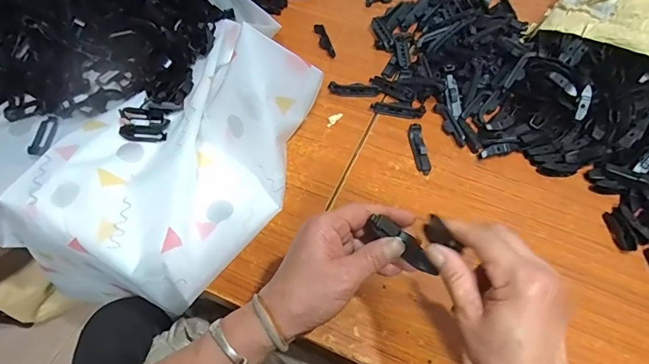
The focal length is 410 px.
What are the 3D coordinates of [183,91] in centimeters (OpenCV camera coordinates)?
(-19.2, -12.3, 56.1)

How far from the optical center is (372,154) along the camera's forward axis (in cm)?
54.7

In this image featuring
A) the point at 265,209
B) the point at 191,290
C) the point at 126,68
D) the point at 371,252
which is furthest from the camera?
the point at 126,68

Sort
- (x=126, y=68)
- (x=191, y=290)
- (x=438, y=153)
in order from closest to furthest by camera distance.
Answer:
(x=191, y=290) → (x=438, y=153) → (x=126, y=68)

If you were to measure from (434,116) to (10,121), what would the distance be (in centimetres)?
56.2

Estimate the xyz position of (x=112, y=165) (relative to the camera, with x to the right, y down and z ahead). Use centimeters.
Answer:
(-26.0, -2.0, 50.7)

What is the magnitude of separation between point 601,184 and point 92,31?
0.732 metres

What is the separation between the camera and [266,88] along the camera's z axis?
445 millimetres

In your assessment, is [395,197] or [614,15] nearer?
[395,197]

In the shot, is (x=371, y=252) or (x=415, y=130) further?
(x=415, y=130)

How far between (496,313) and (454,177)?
0.286 m

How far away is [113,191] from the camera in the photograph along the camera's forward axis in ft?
1.604

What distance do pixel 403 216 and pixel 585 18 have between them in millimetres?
455

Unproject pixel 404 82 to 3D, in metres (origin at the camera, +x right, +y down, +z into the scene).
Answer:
(0.115, -0.143, 0.595)

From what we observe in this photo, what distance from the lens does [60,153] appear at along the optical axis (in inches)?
19.73

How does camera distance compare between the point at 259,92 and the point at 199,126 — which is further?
the point at 199,126

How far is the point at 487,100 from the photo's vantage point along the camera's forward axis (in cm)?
58.6

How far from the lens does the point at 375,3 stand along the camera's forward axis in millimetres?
727

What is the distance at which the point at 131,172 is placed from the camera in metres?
0.516

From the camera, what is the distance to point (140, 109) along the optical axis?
1.779ft

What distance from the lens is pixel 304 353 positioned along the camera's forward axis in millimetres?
494

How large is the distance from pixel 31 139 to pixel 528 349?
57.0 centimetres

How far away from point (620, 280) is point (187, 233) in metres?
0.481
